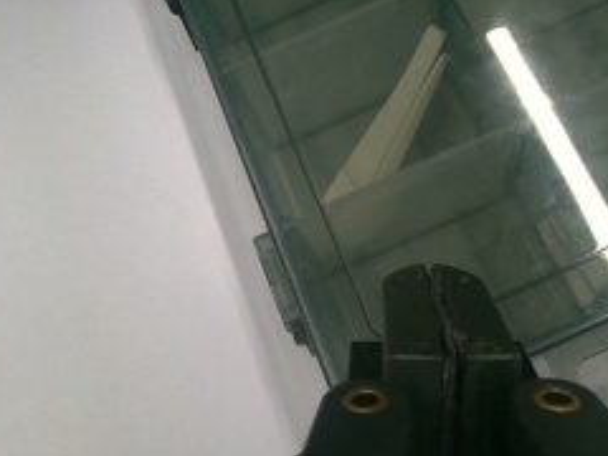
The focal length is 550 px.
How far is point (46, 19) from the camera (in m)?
0.210
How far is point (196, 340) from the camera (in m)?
0.167
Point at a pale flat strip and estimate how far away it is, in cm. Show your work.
Location: (391, 117)
Edges: (378, 112), (414, 134)
Apparent span = sqrt((414 - 378)**2 + (134 - 112)**2) = 42 px
Actual span ~ 1.2 cm
Depth = focal length * actual span / apparent span = 550 * 1.2 / 42 = 15.7 cm
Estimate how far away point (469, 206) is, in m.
0.162
